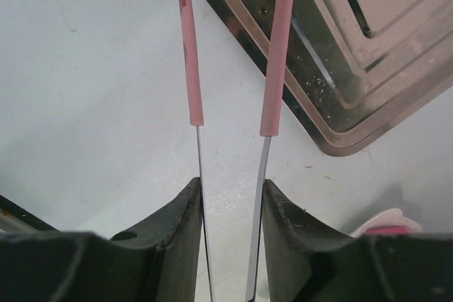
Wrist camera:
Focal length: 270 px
Is the metal tray seen at [382, 53] sitting left or right of the fingertips?

right

In gripper-forward terms, how far away is the metal tray seen at [382, 53] from the tips (millimeters)? No need to be exact. Digits only.

132

